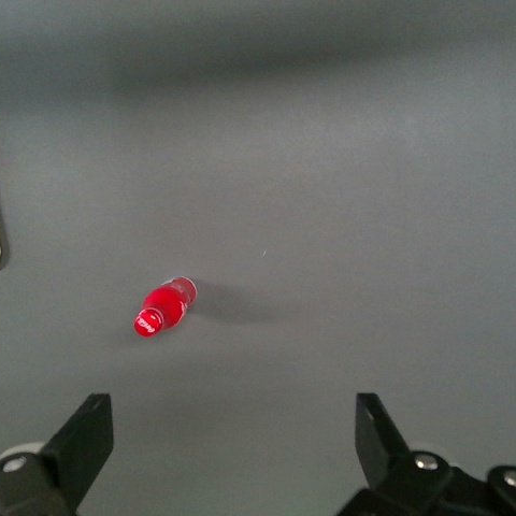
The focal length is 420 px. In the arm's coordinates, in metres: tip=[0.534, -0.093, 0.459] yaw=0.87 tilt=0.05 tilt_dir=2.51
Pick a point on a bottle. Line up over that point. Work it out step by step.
Bottle: at (165, 305)
Going straight down, the gripper lands at: (252, 269)
Error right in the picture ~ -0.102 m
Error up in the picture ~ -0.028 m
Picture right, in the arm's axes = (cos(yaw), sin(yaw)) = (cos(0.87), sin(0.87)) = (0.645, 0.764)
Picture up, in the arm's axes = (-sin(yaw), cos(yaw)) = (-0.764, 0.645)
Move = error right * picture right + error up * picture up = -0.102 * (0.645, 0.764) + (-0.028) * (-0.764, 0.645) = (-0.044, -0.096) m
Goal = tip + move = (0.534, -0.093) + (-0.044, -0.096) = (0.490, -0.189) m
Length of the move = sqrt((-0.044)**2 + (-0.096)**2) = 0.106 m
Lined up before moving (within 0.02 m)? 0.106 >= 0.02, so no
